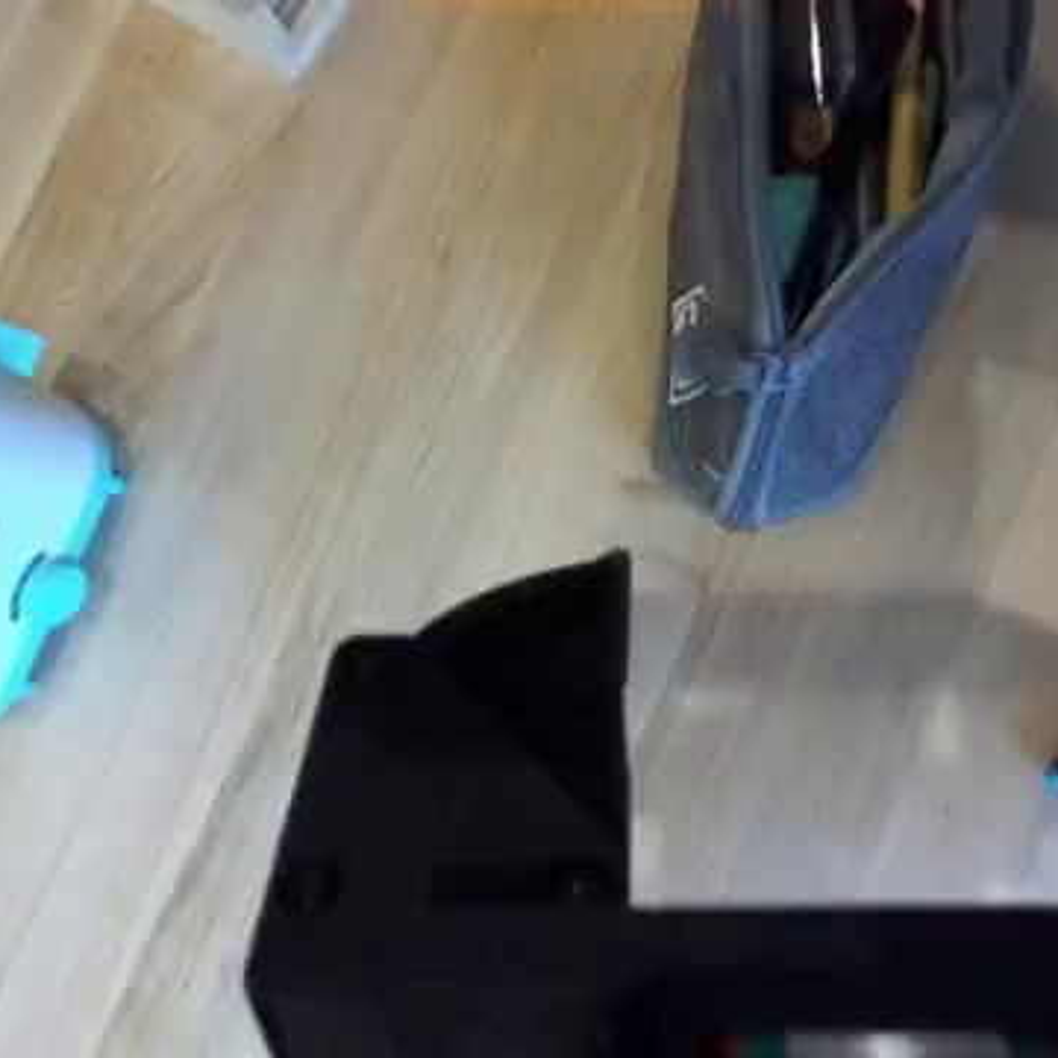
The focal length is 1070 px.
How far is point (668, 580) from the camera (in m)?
0.40
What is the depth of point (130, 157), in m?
0.44
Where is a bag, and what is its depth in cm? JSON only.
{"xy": [836, 295], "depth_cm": 30.7}
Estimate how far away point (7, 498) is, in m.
0.35
